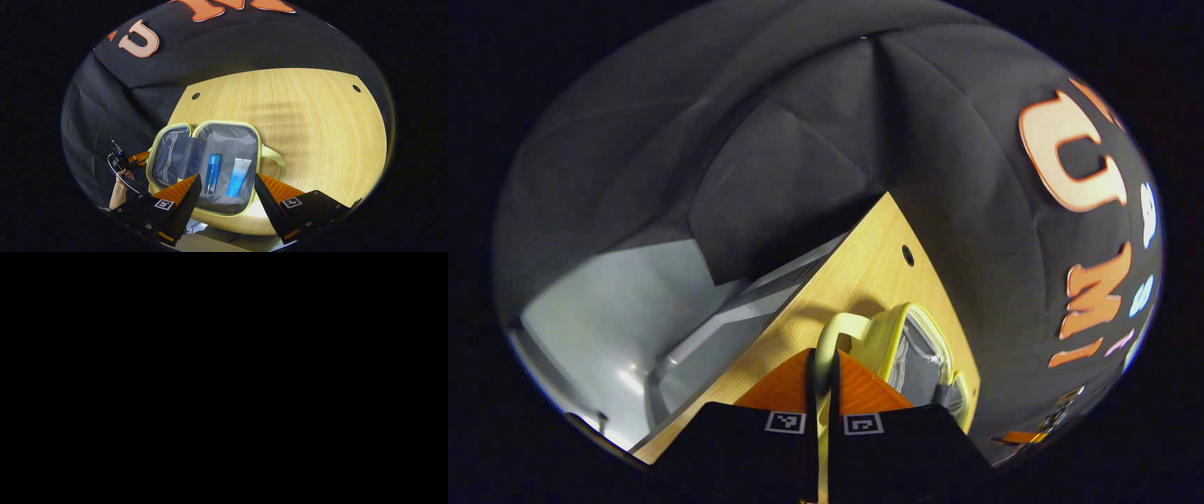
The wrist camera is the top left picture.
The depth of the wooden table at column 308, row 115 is 11.4in.
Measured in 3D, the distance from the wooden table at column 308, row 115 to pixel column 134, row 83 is 35.8in.
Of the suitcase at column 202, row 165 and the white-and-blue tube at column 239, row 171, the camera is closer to the white-and-blue tube.
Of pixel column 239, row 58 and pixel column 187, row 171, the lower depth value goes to pixel column 187, row 171.
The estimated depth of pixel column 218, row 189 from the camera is 10.2in.
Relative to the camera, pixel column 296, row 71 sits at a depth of 14.9in.
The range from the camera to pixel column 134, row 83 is 18.9in.
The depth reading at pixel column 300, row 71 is 14.4in.
